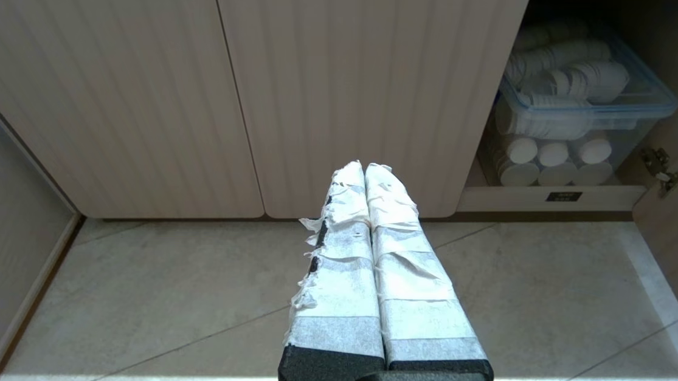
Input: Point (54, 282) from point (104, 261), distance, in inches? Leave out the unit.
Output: 4.3
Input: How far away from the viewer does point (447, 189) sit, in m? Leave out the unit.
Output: 0.832
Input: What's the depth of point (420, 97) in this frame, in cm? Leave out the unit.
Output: 65.9
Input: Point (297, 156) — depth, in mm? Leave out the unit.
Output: 757
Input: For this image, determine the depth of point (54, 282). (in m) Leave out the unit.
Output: 0.847
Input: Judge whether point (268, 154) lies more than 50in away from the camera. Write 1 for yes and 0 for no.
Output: 0
